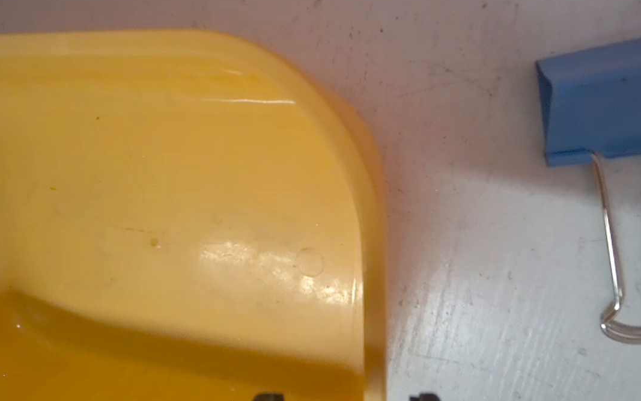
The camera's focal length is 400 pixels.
Operator: how far apart the point at [310, 370] and the blue binder clip seen at [639, 97]
Tell me briefly.
Robot: My estimate is 0.16 m.
Operator: Estimate depth: the blue binder clip seen at [639, 97]. Tell me briefly.
Robot: Approximately 0.11 m.
Operator: Depth estimate for the point at [578, 161], please. Tell me briefly.
Robot: Depth: 0.13 m.
Operator: Which is farther out, the point at [310, 370] or the point at [566, 146]? Tell me briefly.
Robot: The point at [310, 370], I'd say.
